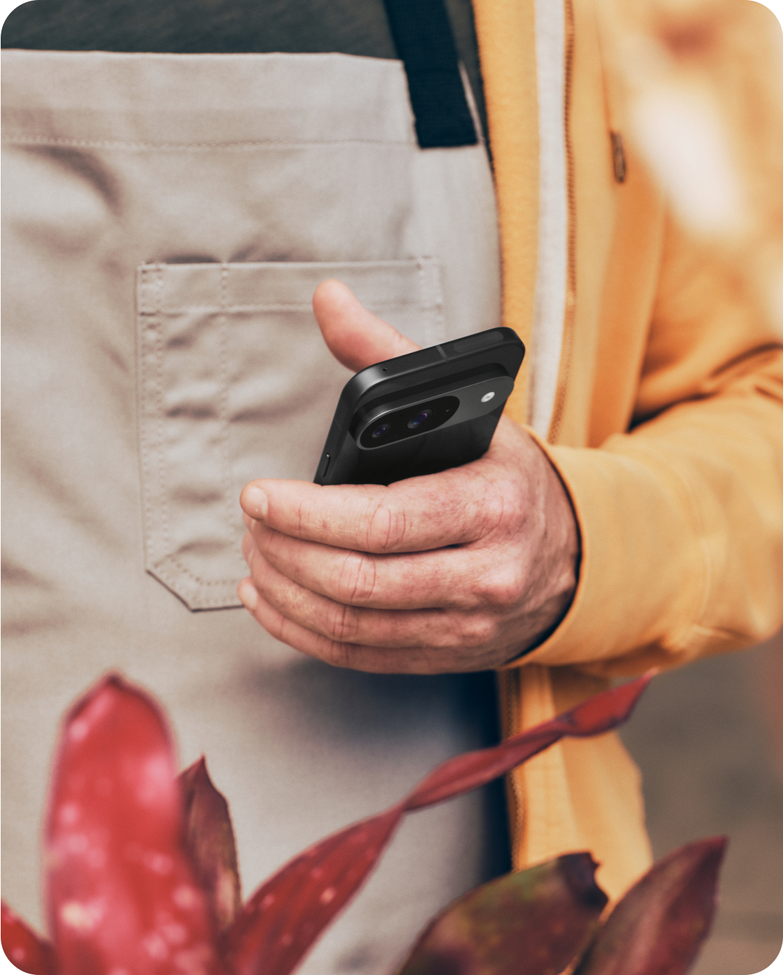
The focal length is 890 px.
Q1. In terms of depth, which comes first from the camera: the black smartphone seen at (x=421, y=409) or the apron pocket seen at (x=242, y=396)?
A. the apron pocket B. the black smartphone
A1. B

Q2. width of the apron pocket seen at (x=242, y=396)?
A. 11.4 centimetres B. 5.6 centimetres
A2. A

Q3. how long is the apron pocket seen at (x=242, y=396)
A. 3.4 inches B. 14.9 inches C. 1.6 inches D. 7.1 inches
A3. D

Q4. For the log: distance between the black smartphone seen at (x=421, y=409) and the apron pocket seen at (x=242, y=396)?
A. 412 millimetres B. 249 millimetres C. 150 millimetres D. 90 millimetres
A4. C

